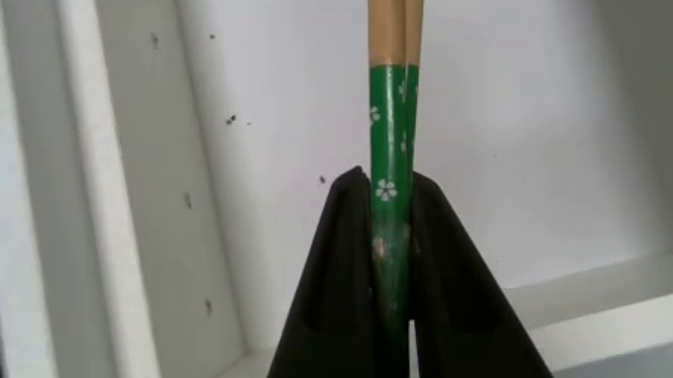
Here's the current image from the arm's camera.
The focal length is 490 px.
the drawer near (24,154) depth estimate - 0.186 m
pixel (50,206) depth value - 0.191 m
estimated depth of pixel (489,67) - 0.338 m
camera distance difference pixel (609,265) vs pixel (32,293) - 0.132 m
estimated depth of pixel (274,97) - 0.347 m
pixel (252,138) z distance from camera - 0.344 m
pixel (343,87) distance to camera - 0.344 m
